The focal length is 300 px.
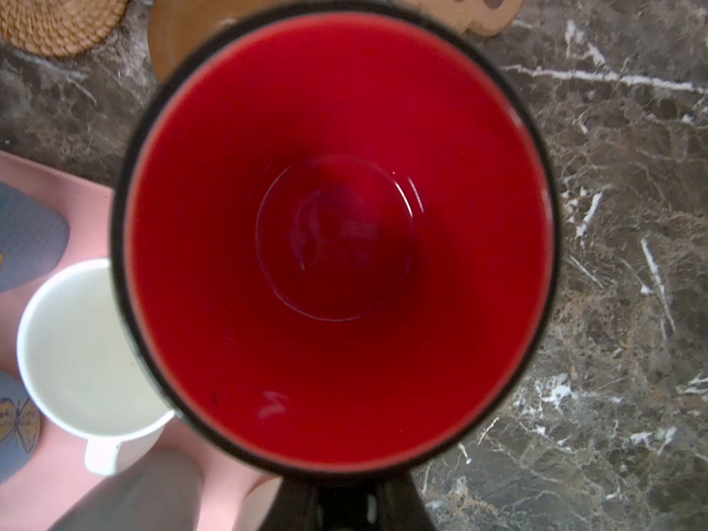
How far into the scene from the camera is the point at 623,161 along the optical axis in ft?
0.84

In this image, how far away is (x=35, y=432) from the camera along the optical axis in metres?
0.21

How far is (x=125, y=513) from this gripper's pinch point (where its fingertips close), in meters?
0.16

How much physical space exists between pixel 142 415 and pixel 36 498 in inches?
7.01

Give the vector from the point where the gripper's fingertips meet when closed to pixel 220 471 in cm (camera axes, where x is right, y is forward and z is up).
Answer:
(-10.2, 13.6, -10.1)

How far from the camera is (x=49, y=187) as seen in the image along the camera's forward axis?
0.671 ft

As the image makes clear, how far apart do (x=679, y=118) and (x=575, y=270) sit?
15.0cm

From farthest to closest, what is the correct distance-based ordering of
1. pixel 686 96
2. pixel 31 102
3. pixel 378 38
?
pixel 686 96 → pixel 31 102 → pixel 378 38

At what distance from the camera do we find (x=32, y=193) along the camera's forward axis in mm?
205

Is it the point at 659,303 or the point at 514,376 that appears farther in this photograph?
the point at 659,303

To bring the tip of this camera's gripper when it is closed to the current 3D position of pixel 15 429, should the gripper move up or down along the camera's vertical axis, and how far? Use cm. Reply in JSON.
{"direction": "down", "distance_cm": 5.2}

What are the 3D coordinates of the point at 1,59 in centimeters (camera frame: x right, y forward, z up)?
(-24.6, 20.1, 13.5)

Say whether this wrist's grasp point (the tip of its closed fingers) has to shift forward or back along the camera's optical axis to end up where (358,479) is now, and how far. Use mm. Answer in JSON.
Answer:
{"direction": "back", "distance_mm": 31}

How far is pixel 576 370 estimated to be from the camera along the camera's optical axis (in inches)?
10.28

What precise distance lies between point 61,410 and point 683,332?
450 millimetres

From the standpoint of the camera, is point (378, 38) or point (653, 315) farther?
point (653, 315)

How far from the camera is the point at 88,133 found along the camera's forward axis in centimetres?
21.0

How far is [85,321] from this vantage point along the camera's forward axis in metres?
0.15

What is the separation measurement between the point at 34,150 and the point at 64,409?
0.595 ft

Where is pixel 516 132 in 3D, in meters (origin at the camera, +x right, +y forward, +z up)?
(0.034, 0.062, 0.026)

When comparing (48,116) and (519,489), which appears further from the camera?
(519,489)

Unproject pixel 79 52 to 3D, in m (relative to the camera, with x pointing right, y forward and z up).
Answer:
(-0.194, 0.206, 0.141)

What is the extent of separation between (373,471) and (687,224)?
357 millimetres

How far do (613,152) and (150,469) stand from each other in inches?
16.44

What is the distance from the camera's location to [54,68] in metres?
0.20

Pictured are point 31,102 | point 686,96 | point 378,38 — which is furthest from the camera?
point 686,96

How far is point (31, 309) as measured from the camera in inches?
5.14
